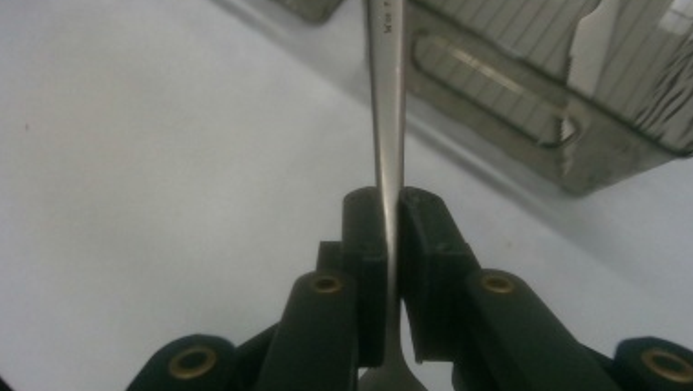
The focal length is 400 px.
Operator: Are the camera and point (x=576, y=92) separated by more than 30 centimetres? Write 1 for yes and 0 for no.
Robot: 0
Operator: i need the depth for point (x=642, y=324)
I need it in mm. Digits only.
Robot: 199
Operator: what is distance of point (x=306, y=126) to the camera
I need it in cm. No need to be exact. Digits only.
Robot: 23
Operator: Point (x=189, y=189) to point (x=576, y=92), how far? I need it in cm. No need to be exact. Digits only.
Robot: 20
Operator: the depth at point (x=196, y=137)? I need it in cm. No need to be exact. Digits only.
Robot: 24
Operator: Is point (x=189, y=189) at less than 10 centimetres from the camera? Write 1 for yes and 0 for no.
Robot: 0
